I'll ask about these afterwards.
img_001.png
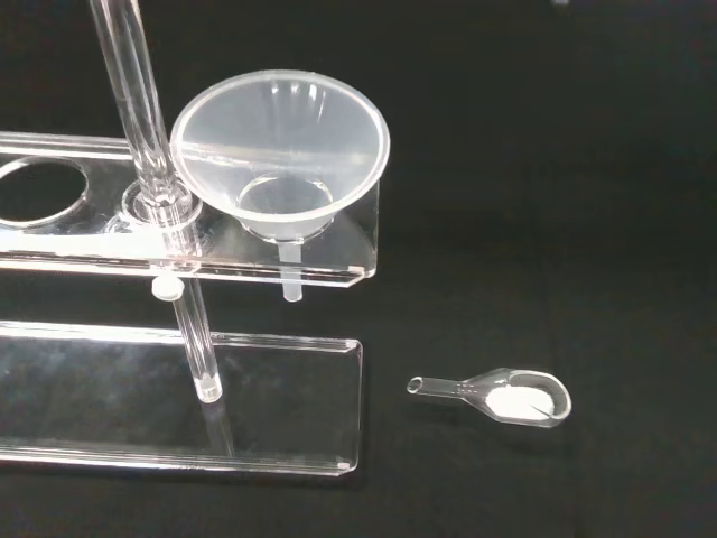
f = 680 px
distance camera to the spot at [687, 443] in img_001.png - 453 millimeters.
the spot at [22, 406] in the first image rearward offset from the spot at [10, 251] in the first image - 152 millimeters.
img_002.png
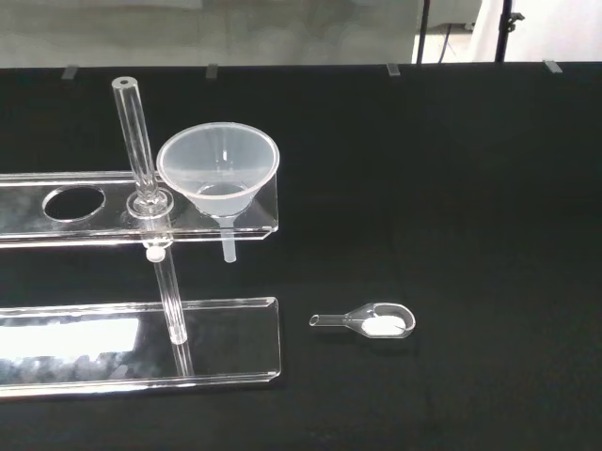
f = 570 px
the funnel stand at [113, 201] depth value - 444 millimeters.
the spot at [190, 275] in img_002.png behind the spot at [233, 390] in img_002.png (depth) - 103 millimeters.
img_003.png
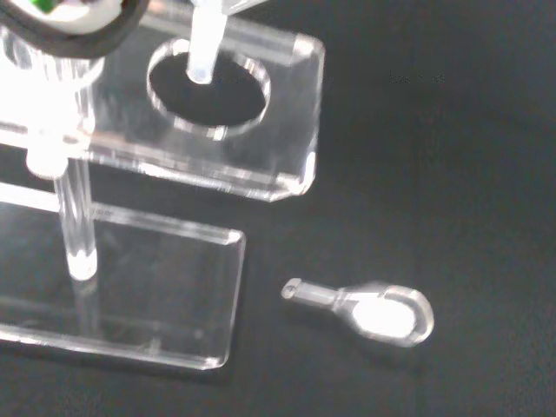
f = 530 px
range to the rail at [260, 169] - 186 millimeters.
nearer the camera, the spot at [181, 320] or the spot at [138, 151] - The spot at [138, 151].
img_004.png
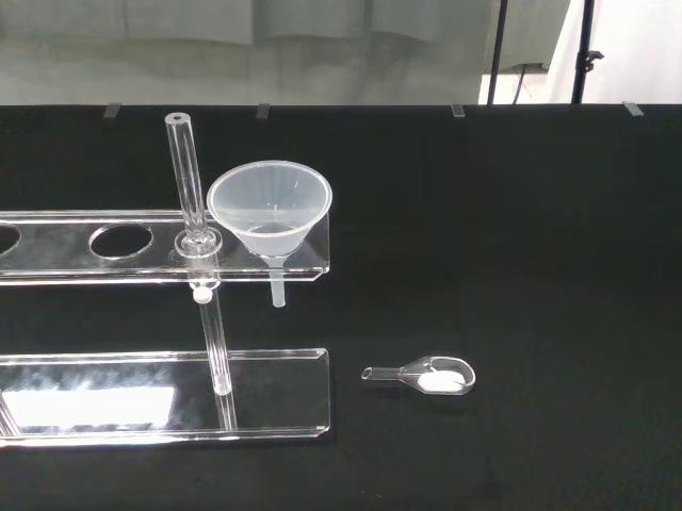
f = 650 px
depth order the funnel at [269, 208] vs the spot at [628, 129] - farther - The spot at [628, 129].
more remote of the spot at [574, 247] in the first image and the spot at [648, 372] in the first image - The spot at [574, 247] in the first image.
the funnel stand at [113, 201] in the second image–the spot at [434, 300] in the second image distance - 351 millimeters.
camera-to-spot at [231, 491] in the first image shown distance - 416 millimeters.
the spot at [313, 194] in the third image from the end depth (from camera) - 748 millimeters.
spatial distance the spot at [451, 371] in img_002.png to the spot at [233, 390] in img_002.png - 209 millimeters.
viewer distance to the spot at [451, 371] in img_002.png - 556 millimeters.
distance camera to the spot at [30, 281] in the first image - 509 millimeters.
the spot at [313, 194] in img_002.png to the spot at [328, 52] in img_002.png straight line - 544 millimeters.
